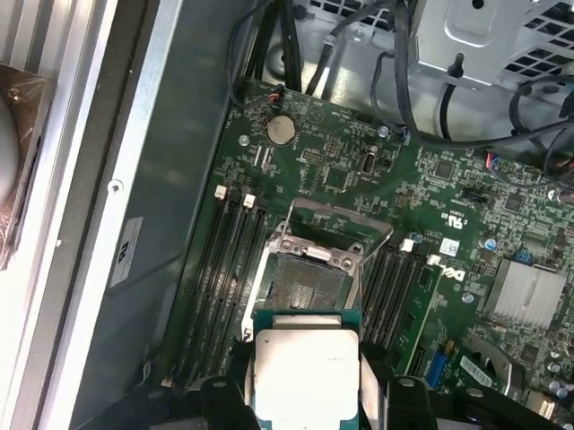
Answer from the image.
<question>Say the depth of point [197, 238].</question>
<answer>0.268 m</answer>
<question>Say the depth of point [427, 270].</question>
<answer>0.254 m</answer>
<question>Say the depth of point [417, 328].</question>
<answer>0.243 m</answer>
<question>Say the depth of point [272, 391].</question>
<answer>0.149 m</answer>
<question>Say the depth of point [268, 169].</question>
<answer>0.264 m</answer>
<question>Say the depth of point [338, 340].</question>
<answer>0.150 m</answer>
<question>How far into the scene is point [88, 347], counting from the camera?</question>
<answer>0.119 m</answer>
